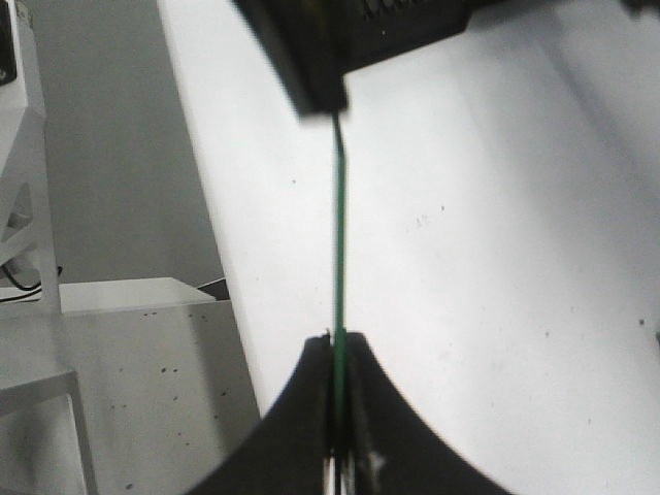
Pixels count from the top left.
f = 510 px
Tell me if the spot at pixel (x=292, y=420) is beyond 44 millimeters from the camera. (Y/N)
Y
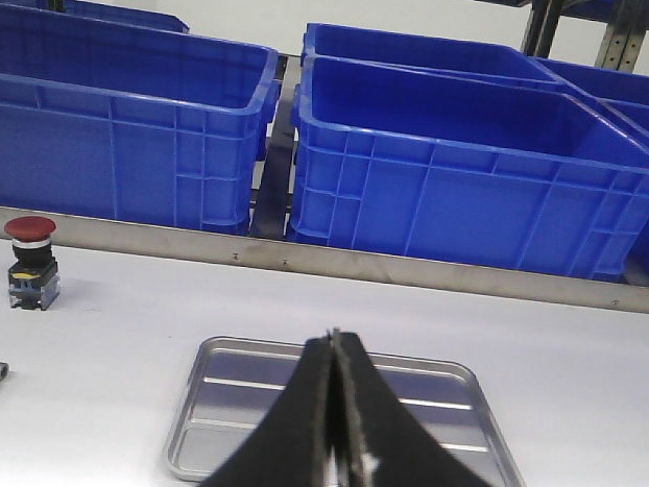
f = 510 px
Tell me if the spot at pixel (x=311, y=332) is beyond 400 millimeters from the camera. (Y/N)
Y
